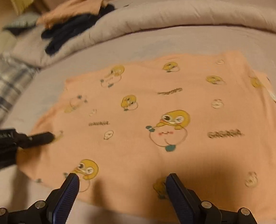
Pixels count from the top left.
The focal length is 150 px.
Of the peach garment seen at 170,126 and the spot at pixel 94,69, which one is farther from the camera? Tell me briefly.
It would be the spot at pixel 94,69.

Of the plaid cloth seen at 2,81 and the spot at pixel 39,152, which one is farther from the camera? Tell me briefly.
It would be the plaid cloth seen at 2,81.

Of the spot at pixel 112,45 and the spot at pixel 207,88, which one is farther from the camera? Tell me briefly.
It would be the spot at pixel 112,45.

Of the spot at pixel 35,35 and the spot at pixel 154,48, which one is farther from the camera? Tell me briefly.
It would be the spot at pixel 35,35.

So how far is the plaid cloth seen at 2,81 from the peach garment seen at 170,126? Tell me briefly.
Close to 69.6 centimetres.

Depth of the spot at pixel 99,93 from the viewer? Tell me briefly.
About 22.1 centimetres from the camera.

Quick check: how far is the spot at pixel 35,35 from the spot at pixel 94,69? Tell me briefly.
Around 57.7 centimetres.

